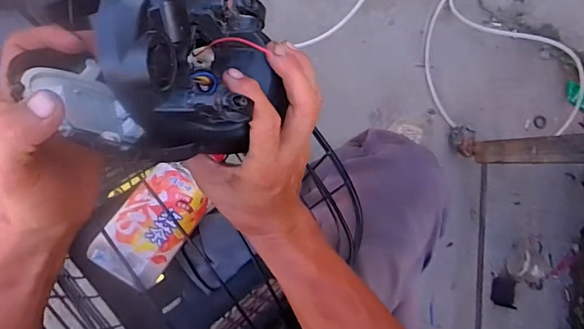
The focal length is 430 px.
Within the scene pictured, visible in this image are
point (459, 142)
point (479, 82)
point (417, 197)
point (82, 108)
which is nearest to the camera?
point (82, 108)

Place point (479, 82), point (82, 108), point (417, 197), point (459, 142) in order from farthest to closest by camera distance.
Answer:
point (479, 82)
point (459, 142)
point (417, 197)
point (82, 108)

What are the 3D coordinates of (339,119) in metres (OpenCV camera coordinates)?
(0.137, -0.132, 1.228)

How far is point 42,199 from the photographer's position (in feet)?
0.944

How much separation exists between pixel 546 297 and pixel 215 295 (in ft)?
3.350

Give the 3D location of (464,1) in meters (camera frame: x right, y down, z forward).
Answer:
(0.506, -0.478, 1.221)

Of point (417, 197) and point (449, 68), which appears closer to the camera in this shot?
point (417, 197)

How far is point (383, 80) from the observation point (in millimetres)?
1209

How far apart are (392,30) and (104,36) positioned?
108.2 centimetres

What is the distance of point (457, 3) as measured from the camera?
1.217 m

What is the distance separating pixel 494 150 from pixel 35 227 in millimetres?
1028

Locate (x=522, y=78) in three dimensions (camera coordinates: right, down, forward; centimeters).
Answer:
(67.7, -25.4, 122.7)

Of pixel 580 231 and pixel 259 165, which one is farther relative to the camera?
pixel 580 231

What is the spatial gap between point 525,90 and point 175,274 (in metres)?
1.111

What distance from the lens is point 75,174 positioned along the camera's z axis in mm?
321

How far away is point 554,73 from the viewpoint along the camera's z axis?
1.206 m

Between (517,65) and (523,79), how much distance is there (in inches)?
1.70

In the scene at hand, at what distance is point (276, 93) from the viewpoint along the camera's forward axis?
0.328 meters

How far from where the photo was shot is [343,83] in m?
1.216

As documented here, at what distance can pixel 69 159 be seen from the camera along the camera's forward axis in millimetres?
312

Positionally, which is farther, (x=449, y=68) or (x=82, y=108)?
(x=449, y=68)

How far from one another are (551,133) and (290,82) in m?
1.186

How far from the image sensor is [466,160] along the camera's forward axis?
115.0 centimetres
